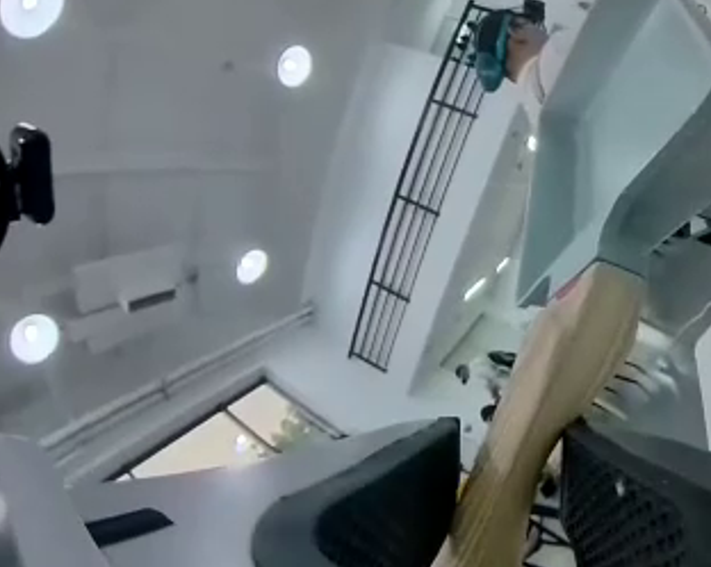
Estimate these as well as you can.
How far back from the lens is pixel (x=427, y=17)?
4.14 m
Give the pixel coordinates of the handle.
(x=541, y=417)
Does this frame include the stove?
No
